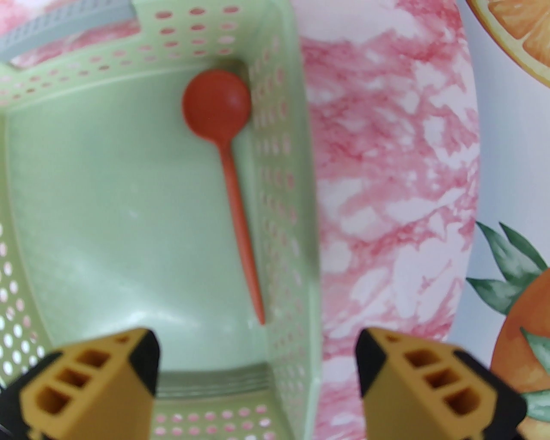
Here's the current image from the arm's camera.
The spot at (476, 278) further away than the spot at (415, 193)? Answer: Yes.
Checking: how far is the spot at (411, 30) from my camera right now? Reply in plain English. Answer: Depth: 18.9 cm.
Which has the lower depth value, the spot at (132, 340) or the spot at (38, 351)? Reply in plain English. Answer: That's the spot at (132, 340).
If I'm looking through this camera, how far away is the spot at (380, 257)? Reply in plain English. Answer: Roughly 21.5 cm from the viewpoint.
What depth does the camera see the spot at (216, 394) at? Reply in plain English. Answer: 20.9 cm.
